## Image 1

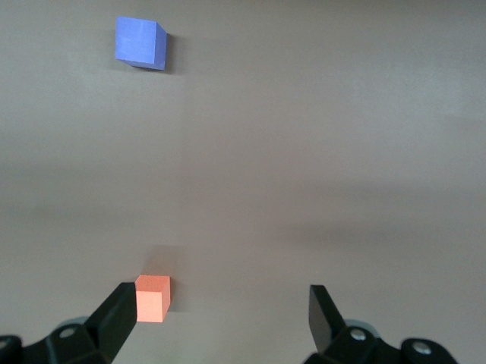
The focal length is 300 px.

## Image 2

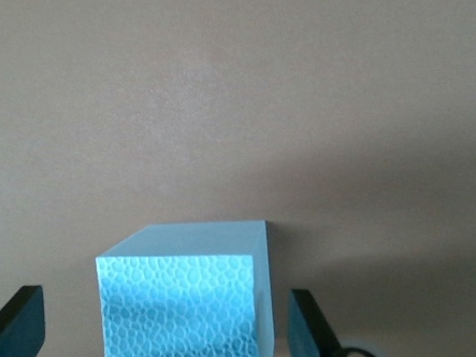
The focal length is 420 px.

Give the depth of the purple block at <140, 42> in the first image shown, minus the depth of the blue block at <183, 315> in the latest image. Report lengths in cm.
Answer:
28.9
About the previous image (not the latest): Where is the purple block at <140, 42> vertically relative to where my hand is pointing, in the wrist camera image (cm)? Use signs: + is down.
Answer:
-23.8
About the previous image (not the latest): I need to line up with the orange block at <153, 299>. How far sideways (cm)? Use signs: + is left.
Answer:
+15.4
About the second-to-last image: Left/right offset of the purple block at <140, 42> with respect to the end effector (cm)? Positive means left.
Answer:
+14.3
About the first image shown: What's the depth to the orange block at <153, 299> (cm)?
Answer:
53.5
